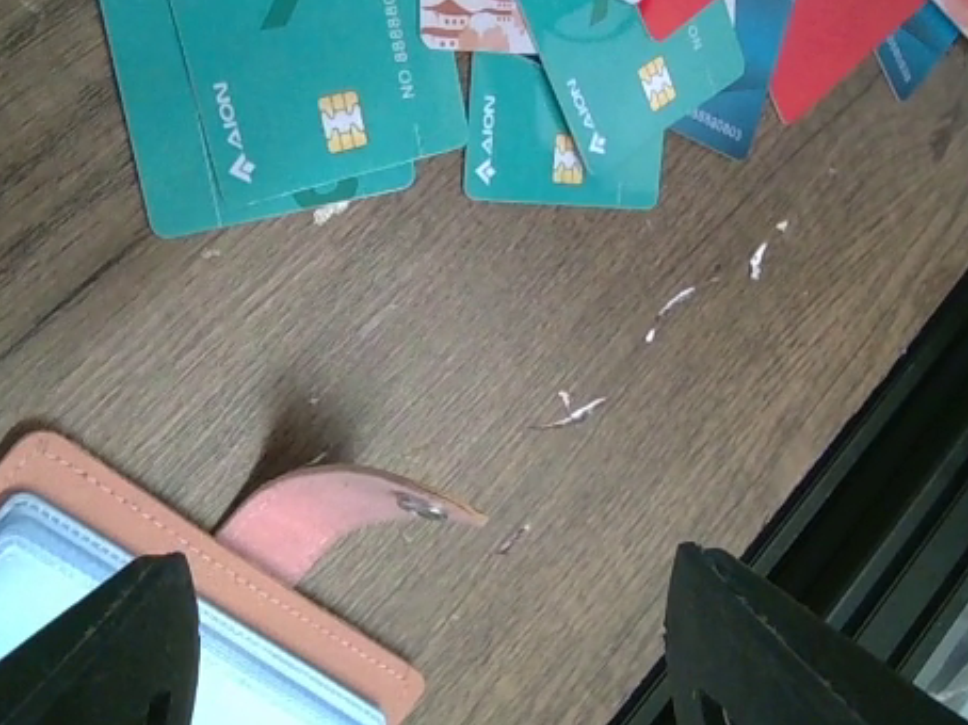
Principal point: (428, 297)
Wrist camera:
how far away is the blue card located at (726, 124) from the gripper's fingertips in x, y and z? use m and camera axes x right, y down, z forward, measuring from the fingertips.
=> 0.074, -0.078, 0.114
